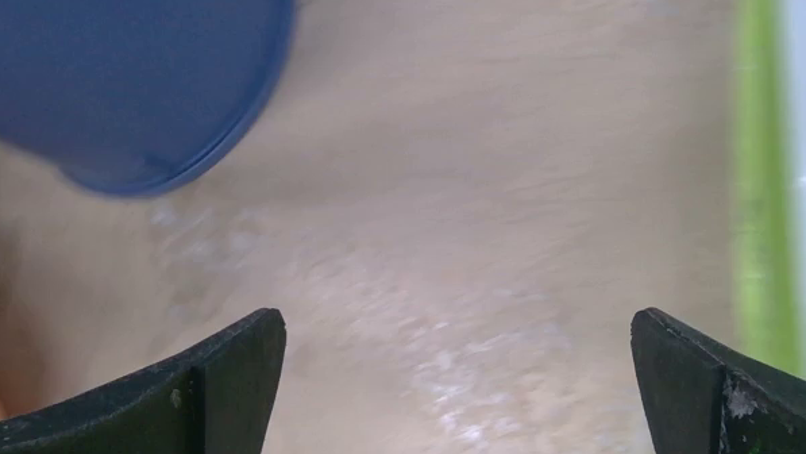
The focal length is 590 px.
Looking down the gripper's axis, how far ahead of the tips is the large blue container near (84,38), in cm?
Estimated 19.5 centimeters.

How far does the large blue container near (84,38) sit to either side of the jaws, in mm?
It's 195 millimeters left.

